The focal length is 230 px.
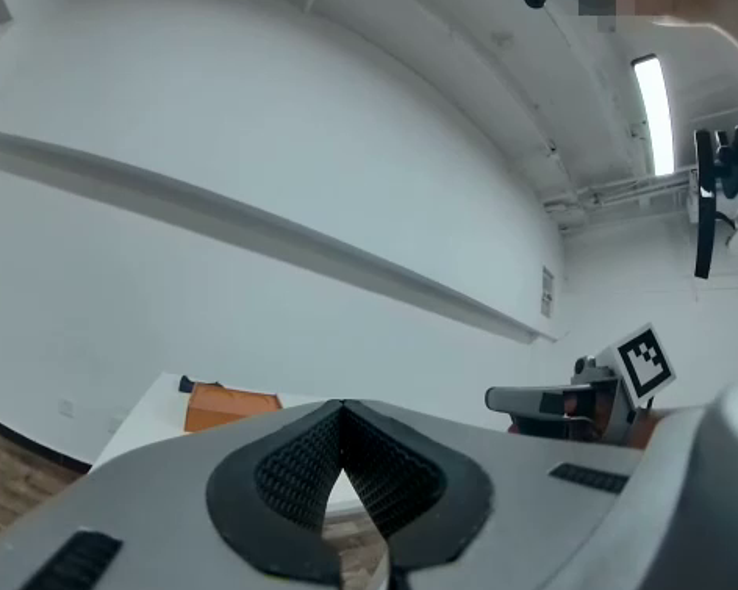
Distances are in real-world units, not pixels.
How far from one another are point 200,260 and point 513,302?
2.336 metres

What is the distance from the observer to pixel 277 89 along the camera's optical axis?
2.970ft

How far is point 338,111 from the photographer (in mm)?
1089

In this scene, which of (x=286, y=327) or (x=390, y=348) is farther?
(x=390, y=348)

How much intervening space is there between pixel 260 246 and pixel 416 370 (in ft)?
4.031

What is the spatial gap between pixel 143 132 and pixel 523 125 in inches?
107.62

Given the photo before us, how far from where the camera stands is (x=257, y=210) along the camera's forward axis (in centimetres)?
91.2

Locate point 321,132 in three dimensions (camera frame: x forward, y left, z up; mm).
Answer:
(1036, 227, 833)

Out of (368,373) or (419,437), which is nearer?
(419,437)

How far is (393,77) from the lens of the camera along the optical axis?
1322mm

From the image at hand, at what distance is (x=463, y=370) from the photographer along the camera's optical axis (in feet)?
5.997

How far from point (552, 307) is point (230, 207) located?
134.79 inches

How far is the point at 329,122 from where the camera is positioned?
1060mm

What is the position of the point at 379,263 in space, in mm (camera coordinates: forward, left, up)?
(1332, -59, 177)

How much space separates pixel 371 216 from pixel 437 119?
111.1 centimetres

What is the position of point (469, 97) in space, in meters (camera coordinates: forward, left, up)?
(1.581, -0.898, 1.642)

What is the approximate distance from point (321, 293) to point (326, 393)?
21.28 inches

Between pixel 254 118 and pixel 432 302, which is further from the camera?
pixel 432 302

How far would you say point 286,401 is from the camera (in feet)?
2.792

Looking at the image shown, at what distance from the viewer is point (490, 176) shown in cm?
186.7

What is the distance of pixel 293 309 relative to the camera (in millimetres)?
1118

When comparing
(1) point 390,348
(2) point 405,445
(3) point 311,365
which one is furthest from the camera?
(1) point 390,348

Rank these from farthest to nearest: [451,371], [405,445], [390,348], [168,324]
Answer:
[451,371] → [390,348] → [168,324] → [405,445]
